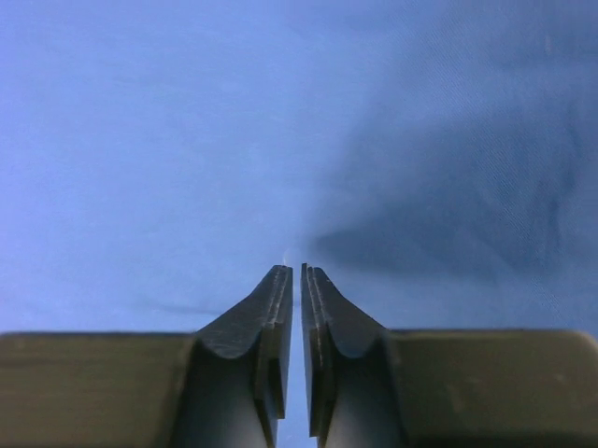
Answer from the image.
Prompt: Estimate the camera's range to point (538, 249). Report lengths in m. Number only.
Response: 0.131

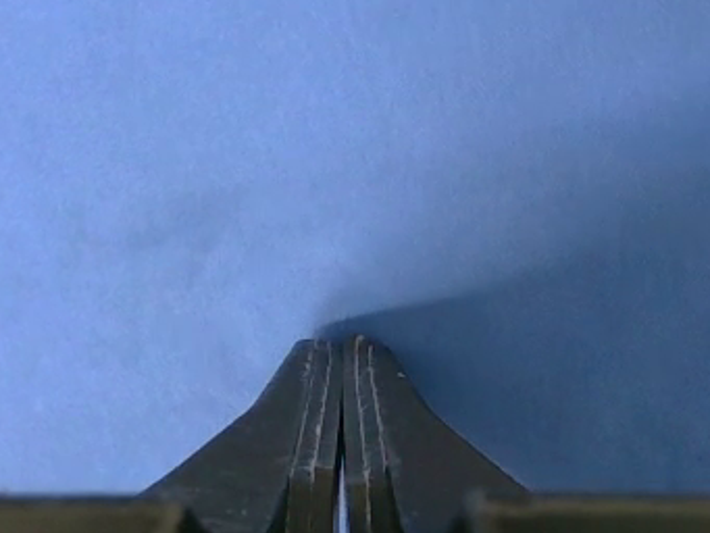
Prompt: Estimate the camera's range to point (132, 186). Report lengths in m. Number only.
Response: 0.149

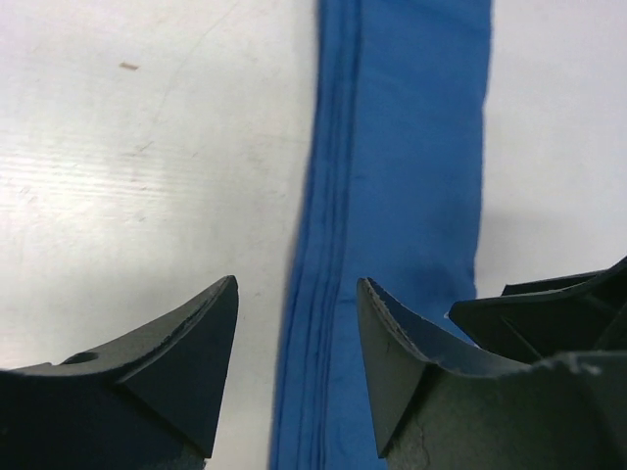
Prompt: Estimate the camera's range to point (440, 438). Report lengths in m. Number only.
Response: 0.061

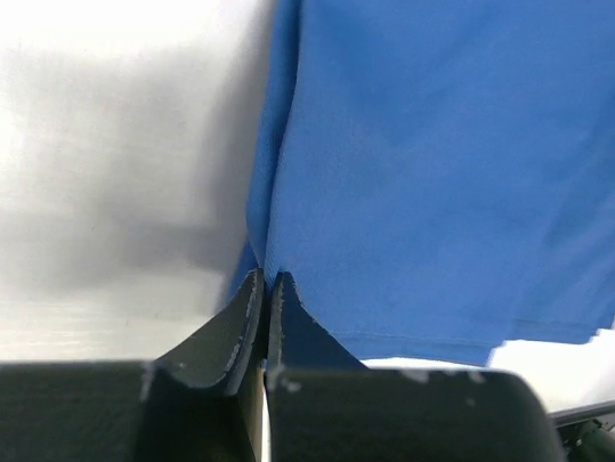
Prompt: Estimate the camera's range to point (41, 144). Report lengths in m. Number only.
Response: 0.142

